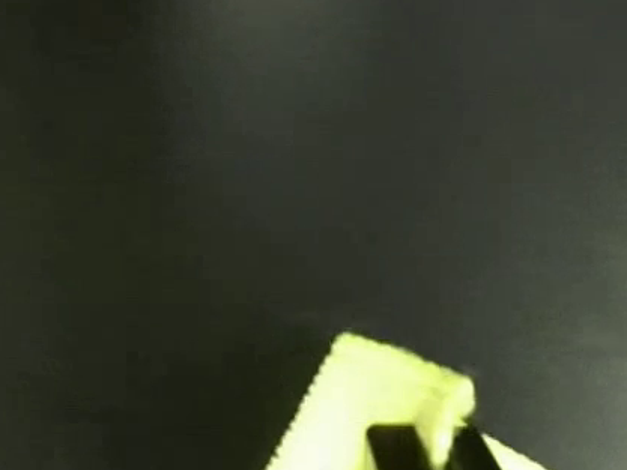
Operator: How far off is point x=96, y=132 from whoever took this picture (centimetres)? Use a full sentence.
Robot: From the lens, point x=96, y=132 is about 19.4 centimetres away.
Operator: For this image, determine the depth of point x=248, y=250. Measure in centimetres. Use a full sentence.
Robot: The depth of point x=248, y=250 is 19.6 centimetres.
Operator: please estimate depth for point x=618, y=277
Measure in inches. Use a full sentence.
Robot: The depth of point x=618, y=277 is 8.0 inches.
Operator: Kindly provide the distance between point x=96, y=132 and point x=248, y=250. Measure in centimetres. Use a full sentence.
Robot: The distance of point x=96, y=132 from point x=248, y=250 is about 3.4 centimetres.
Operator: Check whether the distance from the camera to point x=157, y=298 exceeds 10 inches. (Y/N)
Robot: N
